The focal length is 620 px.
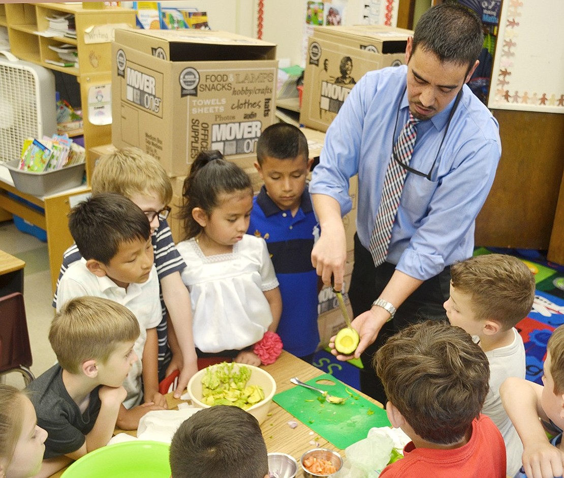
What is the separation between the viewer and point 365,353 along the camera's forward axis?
2.52 metres

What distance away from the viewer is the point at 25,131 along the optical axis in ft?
13.1

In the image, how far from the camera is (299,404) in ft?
5.79

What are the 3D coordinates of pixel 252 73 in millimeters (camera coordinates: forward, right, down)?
(2672, -125, -708)

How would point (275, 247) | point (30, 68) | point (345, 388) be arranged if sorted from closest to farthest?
point (345, 388)
point (275, 247)
point (30, 68)

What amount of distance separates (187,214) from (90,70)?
220 centimetres

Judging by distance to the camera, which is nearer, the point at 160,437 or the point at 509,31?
the point at 160,437

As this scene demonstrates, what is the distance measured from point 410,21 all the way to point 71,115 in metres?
2.59

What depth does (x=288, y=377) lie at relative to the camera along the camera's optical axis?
1896 millimetres

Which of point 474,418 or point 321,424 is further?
point 321,424

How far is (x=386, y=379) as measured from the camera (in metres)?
1.30

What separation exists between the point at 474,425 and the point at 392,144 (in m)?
1.07

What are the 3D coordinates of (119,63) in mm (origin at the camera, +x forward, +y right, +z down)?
(2822, -734, -794)

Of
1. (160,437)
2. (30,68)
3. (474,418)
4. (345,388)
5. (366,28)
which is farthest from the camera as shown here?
(30,68)

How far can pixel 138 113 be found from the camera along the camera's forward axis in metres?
2.75

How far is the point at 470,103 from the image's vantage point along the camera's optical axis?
78.9 inches

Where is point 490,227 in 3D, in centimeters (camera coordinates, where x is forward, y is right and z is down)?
(479, 160, -9)

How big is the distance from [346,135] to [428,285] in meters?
0.60

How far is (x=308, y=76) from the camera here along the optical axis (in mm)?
3162

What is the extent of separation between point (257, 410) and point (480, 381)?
0.61 meters

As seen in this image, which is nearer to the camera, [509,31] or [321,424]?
[321,424]

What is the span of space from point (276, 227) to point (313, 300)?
14.0 inches

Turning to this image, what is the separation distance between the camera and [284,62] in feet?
18.6
